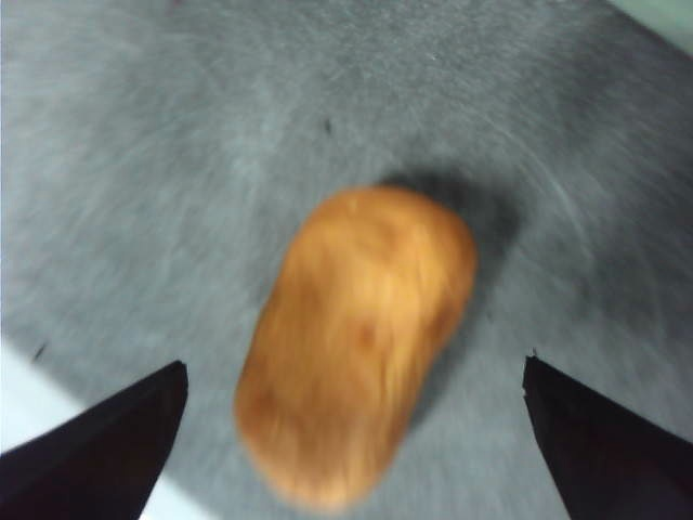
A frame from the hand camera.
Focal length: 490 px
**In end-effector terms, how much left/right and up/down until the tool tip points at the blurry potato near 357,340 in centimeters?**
Needs 0.0 centimeters left and 1.4 centimeters up to point at the blurry potato near 357,340.

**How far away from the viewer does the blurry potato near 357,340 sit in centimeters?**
Close to 11.3 centimeters.

